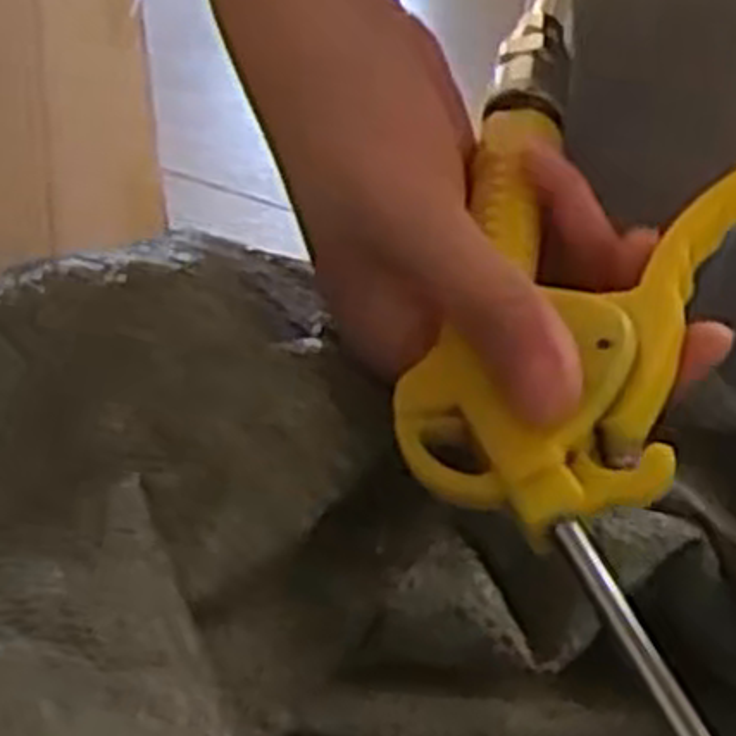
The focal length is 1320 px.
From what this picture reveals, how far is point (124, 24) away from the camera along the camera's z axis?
0.713 meters

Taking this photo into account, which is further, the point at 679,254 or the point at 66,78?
the point at 66,78

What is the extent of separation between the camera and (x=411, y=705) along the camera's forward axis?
31.7cm

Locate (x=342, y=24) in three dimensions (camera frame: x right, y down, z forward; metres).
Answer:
(-0.006, -0.078, 0.294)

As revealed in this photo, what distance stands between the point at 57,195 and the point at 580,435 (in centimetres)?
47.0

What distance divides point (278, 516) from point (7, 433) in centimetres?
5.9

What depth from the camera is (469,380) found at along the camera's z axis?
0.270m

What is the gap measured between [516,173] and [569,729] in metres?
0.140

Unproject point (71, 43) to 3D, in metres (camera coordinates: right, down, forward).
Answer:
(-0.146, -0.161, 0.658)

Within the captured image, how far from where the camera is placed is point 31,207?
0.646 m

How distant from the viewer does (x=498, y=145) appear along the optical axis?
1.076 ft

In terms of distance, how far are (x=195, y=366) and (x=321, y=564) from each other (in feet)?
0.168

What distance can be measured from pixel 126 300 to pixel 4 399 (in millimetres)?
43

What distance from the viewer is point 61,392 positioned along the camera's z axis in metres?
0.240

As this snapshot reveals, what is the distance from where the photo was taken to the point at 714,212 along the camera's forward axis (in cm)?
29.8

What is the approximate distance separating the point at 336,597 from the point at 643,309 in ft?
0.291

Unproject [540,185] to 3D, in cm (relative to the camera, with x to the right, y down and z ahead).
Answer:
(4.2, -4.5, 31.6)

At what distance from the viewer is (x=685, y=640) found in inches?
14.37

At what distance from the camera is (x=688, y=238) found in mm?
289
